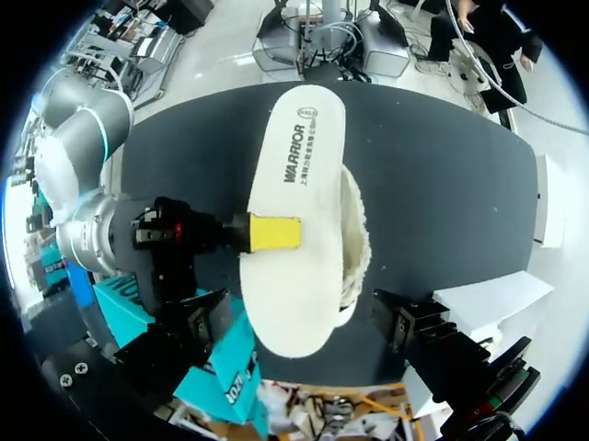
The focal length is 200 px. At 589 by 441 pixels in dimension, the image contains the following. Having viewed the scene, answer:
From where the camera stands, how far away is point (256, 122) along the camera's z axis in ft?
0.97

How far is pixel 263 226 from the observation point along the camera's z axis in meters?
0.13

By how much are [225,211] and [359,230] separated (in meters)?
0.23

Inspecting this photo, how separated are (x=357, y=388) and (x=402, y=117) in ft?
2.09

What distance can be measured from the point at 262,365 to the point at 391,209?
451mm

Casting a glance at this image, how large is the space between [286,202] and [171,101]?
1.63 metres

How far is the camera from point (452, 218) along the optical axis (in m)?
0.28

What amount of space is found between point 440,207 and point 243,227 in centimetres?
32.3

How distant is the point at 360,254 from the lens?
0.702 feet

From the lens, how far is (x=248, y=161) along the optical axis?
0.31 m

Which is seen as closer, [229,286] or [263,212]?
[263,212]

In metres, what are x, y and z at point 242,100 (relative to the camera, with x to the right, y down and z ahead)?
(-0.106, -0.230, 0.292)

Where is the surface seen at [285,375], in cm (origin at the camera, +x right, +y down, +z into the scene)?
(-3.6, 37.6, 38.3)

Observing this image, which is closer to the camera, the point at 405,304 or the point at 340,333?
the point at 405,304

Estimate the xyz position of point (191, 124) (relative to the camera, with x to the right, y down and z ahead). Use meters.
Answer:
(-0.220, -0.206, 0.312)

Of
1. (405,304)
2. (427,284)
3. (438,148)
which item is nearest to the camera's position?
(405,304)

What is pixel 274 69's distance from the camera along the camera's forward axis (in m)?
0.82

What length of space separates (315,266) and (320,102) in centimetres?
13.9

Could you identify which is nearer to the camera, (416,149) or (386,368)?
(416,149)

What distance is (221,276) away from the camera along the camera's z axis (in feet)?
1.15

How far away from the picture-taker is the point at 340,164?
14.6 cm

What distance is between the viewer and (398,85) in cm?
78.1

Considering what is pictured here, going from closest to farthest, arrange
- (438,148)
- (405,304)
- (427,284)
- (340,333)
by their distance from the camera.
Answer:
(405,304), (438,148), (427,284), (340,333)
